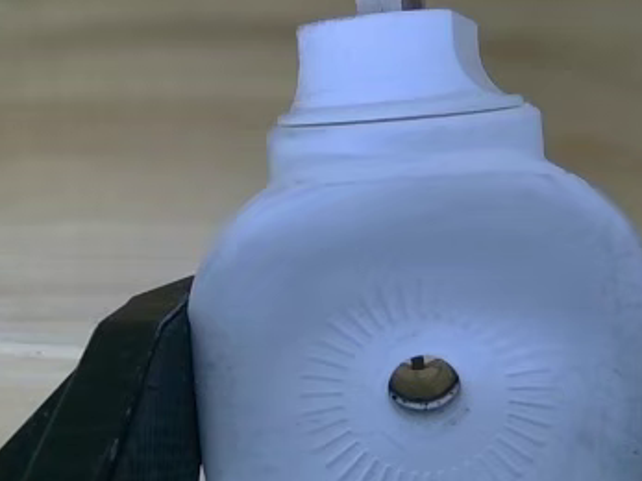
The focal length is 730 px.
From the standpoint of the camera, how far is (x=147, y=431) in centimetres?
7.2

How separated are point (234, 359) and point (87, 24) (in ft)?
0.358

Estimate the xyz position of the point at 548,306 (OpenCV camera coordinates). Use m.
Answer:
(0.026, 0.008, 0.082)

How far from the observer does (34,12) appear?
6.52 inches

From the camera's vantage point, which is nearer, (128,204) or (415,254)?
(415,254)

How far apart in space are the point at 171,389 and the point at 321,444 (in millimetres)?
20

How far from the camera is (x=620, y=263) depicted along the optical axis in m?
0.080

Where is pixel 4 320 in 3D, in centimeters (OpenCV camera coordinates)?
(-8.0, 2.0, 18.6)

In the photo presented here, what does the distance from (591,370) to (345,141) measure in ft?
0.128

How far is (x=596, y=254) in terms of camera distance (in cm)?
8.0

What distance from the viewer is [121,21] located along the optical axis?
164 mm

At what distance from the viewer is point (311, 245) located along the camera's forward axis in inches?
3.29

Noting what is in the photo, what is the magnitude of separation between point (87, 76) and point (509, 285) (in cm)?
12.2

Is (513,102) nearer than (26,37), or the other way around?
(513,102)

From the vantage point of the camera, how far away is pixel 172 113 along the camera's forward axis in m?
0.168

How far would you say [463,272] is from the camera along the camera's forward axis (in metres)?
0.082

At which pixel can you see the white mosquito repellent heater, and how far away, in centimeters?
(424, 394), 9.0 centimeters
